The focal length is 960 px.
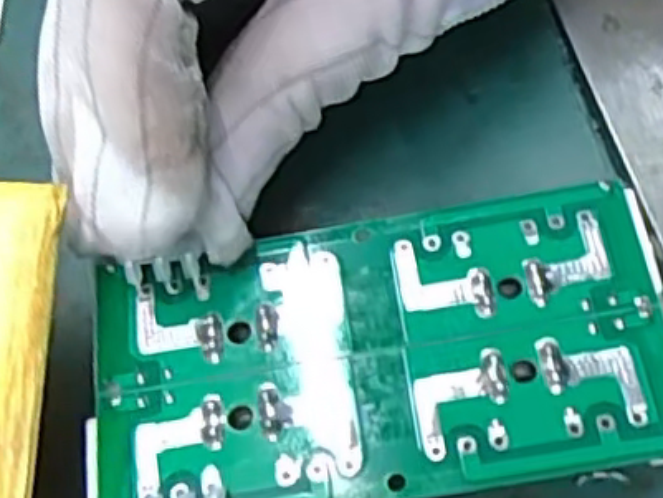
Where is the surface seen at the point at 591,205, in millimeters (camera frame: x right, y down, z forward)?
(50, -8, 182)

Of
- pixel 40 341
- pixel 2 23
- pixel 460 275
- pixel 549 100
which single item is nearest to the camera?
pixel 40 341

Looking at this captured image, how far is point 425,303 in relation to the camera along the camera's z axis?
177mm

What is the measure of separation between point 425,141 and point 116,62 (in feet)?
0.25

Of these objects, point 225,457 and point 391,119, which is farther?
point 391,119

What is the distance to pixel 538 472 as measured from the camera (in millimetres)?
160

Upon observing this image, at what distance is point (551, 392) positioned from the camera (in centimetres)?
16.6

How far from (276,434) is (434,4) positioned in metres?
0.08

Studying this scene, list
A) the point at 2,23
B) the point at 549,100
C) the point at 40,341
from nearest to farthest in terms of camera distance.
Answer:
the point at 40,341 < the point at 549,100 < the point at 2,23

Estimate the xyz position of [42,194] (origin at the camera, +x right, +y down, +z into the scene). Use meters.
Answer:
(-0.050, -0.010, 0.168)

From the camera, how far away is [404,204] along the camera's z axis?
20.4cm

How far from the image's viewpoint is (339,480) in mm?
164

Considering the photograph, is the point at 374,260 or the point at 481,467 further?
the point at 374,260

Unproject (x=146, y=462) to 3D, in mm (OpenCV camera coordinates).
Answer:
(-32, 37, 169)

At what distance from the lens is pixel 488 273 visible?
0.18 m

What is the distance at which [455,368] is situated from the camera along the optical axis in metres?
0.17

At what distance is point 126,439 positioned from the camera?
17.2 centimetres

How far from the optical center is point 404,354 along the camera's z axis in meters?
0.17

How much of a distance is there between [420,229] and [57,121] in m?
0.07

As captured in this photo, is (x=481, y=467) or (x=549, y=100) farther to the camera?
(x=549, y=100)

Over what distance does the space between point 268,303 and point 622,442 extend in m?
0.07

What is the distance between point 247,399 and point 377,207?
53 millimetres
